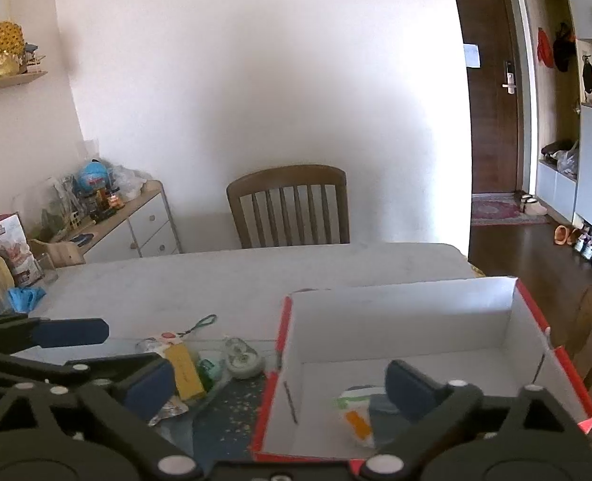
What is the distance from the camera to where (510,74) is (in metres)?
2.345

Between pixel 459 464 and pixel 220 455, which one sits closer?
pixel 459 464

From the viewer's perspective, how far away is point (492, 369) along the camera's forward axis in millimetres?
368

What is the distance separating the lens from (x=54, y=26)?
110.8cm

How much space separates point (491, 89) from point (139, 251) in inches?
113.38

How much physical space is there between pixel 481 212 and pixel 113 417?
2.931m

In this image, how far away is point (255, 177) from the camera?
1.309 m

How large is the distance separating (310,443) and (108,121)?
152.2cm

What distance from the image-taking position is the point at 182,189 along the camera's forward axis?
4.798 feet

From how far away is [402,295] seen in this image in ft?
1.270

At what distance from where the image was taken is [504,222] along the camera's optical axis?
93.60 inches

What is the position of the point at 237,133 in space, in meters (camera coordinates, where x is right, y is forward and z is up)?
(-0.226, 1.335, 0.427)

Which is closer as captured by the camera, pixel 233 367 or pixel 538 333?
pixel 538 333

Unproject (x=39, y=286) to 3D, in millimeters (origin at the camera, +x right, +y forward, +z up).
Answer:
(-743, 818, -111)

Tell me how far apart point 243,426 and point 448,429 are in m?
0.354

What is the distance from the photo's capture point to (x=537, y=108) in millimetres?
2281

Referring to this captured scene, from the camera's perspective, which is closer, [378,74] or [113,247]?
[113,247]
